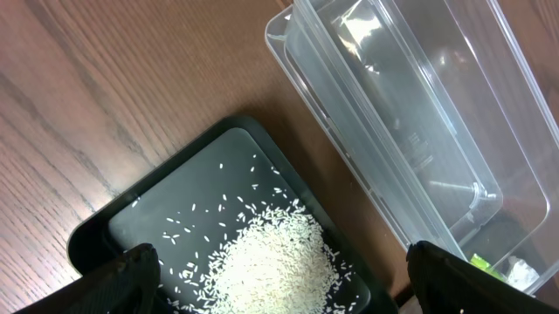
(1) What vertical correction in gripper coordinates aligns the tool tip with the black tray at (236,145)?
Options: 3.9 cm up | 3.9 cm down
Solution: 3.9 cm down
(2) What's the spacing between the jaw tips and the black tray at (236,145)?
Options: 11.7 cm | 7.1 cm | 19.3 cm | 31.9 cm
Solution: 19.3 cm
